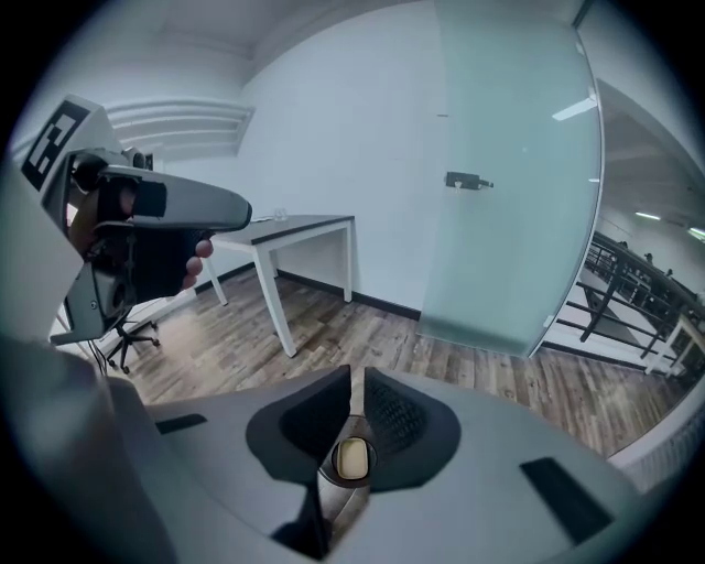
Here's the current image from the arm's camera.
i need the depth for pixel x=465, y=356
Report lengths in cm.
103.3

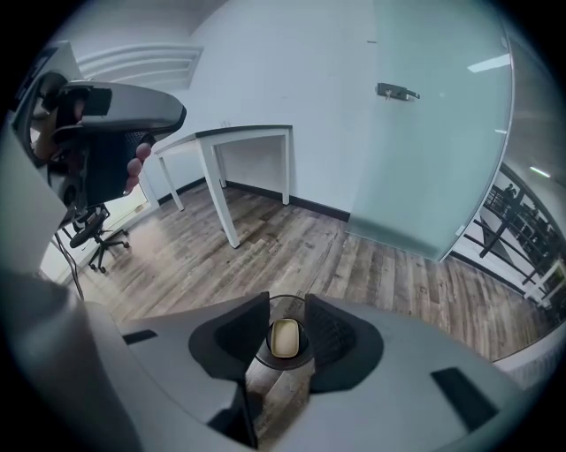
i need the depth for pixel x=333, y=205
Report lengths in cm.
126.3

